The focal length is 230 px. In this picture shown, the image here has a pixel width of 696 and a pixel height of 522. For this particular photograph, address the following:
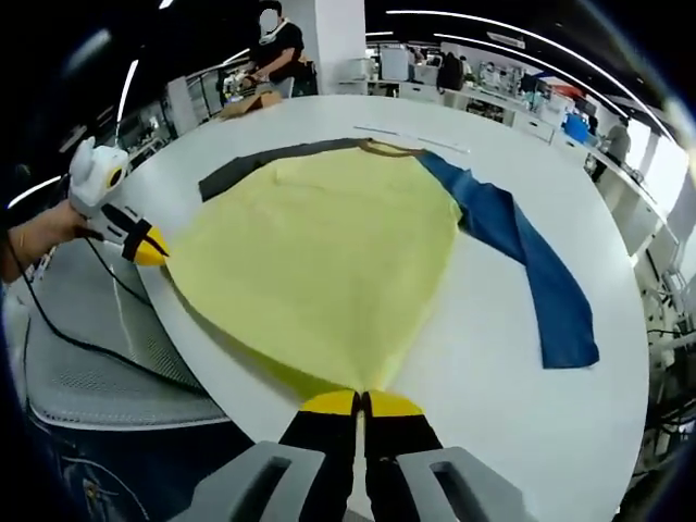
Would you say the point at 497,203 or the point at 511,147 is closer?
the point at 497,203

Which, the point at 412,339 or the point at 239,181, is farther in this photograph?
the point at 239,181

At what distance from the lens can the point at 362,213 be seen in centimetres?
26.3

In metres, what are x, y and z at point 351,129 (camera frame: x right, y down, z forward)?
(-0.013, -0.382, 0.484)

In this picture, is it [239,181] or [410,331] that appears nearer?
[410,331]

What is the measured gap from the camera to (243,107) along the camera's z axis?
876 millimetres

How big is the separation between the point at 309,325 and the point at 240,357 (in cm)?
6.6

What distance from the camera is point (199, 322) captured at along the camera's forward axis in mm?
187

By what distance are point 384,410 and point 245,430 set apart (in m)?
0.119

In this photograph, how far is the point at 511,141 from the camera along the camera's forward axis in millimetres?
501

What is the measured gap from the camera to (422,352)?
0.541ft

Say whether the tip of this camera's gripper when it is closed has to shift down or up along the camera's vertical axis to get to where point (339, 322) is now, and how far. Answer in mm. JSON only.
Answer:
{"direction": "up", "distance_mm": 23}

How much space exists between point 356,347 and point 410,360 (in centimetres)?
4.2

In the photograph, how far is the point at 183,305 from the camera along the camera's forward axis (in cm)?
20.0

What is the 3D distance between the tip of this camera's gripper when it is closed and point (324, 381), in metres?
0.046

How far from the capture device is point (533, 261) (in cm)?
21.0

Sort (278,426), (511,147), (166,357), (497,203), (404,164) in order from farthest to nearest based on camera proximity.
(511,147)
(404,164)
(497,203)
(166,357)
(278,426)

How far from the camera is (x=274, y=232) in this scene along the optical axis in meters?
0.253

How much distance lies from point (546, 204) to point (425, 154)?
0.797 feet

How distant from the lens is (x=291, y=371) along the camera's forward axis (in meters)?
0.160

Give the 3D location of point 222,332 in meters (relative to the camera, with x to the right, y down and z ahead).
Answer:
(-0.123, 0.045, 0.181)

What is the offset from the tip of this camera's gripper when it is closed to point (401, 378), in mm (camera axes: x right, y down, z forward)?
(21, 14, 26)

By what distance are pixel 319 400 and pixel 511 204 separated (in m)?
0.331

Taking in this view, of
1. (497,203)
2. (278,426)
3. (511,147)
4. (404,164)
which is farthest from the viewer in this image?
(511,147)

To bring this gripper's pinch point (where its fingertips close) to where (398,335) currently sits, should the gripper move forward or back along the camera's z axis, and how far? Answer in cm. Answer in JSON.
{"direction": "forward", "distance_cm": 4.4}

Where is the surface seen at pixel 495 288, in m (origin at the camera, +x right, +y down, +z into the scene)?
(0.134, 0.006, 0.195)

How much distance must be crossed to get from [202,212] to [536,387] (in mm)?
483
